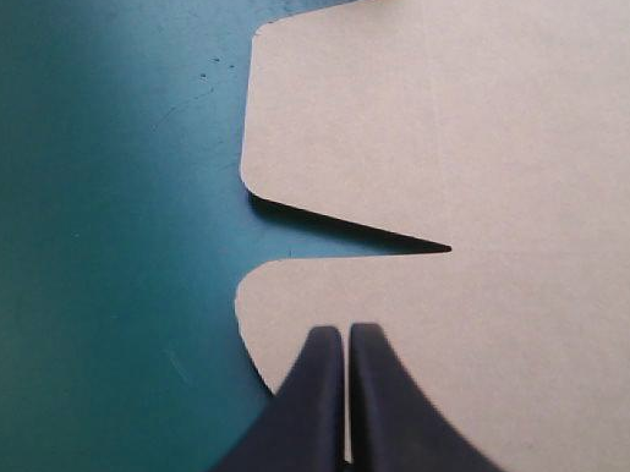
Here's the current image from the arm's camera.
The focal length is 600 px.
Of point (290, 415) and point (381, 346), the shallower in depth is point (290, 415).
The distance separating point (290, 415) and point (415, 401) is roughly 2 cm.
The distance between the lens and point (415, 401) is 9 cm.
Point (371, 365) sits 10 cm from the camera.
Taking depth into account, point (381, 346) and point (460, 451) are 3 cm apart.
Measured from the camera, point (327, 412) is 9 cm away.
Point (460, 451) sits 7 cm from the camera.
